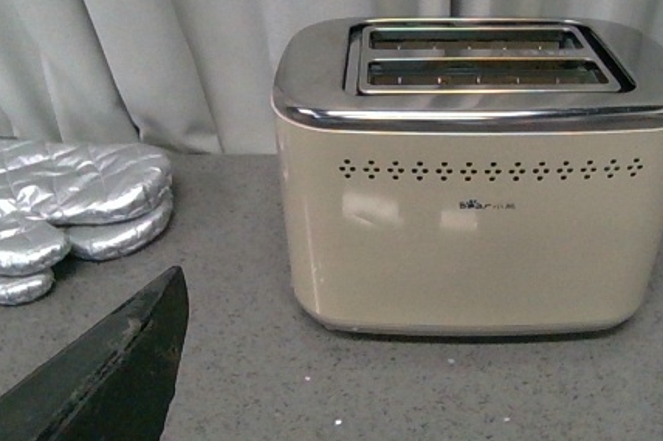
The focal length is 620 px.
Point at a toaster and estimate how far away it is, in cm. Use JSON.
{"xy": [484, 177], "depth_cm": 33.7}
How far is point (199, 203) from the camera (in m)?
0.555
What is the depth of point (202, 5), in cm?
57.2
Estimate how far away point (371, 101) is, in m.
0.329
